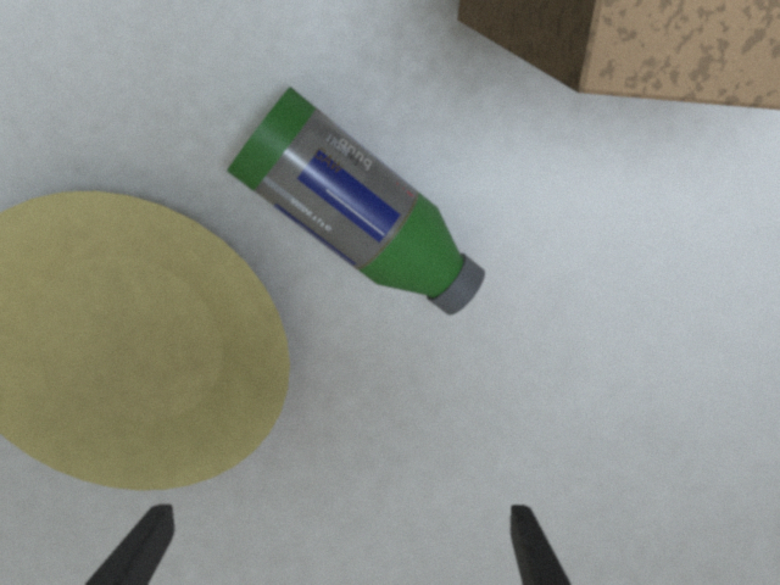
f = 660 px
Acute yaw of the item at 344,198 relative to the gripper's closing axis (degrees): 41°
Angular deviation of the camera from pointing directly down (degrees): 25°
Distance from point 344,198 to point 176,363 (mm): 159 mm
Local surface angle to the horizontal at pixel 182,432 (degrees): 23°
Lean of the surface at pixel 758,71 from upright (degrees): 90°
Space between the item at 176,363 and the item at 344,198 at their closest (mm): 35 mm
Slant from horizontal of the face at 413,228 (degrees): 36°
